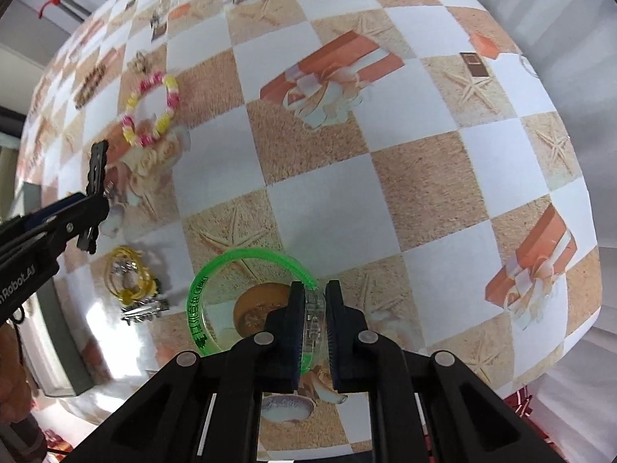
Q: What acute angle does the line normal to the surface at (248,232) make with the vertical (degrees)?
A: 0
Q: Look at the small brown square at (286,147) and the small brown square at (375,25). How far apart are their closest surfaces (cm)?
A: 6.2
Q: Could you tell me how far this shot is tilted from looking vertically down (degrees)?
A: 7
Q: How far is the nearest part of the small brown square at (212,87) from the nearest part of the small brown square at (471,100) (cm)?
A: 13.6
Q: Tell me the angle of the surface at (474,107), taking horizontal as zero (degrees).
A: 1
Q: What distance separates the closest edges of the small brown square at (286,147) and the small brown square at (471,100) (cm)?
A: 6.7
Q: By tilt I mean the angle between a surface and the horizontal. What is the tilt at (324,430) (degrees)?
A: 5
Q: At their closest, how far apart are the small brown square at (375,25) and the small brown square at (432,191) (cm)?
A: 6.6
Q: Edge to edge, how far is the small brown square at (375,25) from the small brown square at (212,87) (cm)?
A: 6.8
